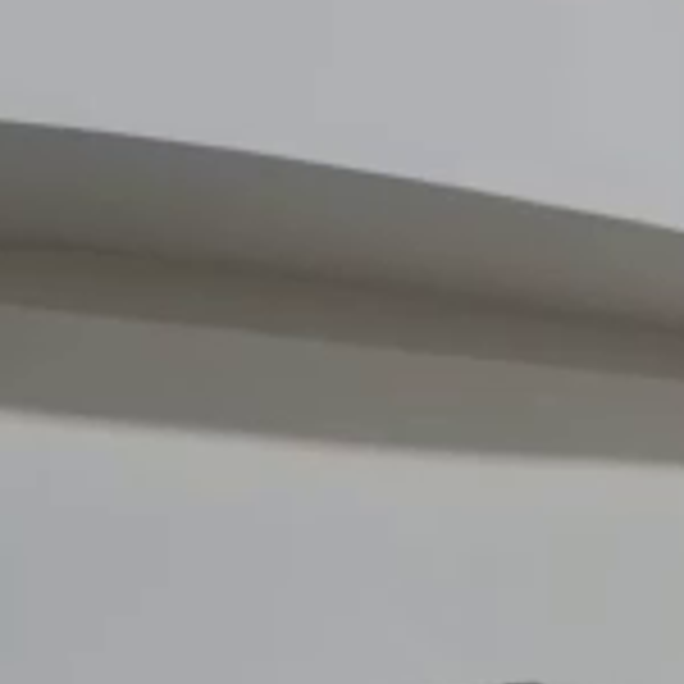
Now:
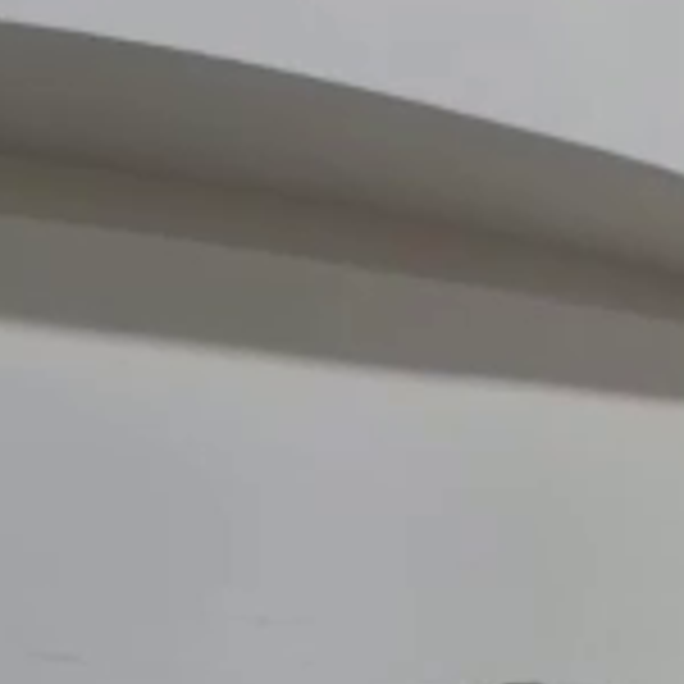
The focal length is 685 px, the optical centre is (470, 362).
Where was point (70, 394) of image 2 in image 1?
[104, 485]
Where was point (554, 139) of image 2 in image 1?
[580, 212]
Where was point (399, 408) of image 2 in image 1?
[434, 488]
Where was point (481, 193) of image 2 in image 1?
[509, 268]
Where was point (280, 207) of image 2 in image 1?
[308, 289]
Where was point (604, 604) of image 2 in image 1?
[650, 680]
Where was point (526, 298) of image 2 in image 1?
[559, 369]
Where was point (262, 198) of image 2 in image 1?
[290, 281]
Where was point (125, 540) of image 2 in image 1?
[162, 632]
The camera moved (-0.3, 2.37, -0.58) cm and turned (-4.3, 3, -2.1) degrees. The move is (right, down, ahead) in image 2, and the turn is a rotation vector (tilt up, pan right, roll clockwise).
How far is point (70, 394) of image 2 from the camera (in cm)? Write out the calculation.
Match in image 1: (104, 485)
Lens distortion: too large to triangulate
Estimated depth ≈ 48.8 cm
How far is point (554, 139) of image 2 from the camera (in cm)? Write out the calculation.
Match in image 1: (580, 212)
Lens distortion: too large to triangulate
Estimated depth ≈ 54.4 cm
